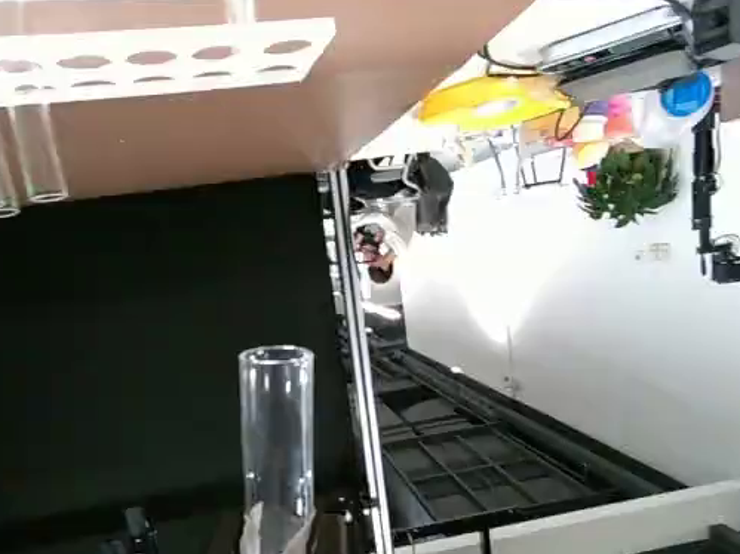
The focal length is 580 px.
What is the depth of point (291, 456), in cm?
14.0
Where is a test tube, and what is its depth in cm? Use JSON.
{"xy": [276, 375], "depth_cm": 13.6}
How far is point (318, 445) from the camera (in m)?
1.499
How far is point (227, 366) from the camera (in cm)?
143.9
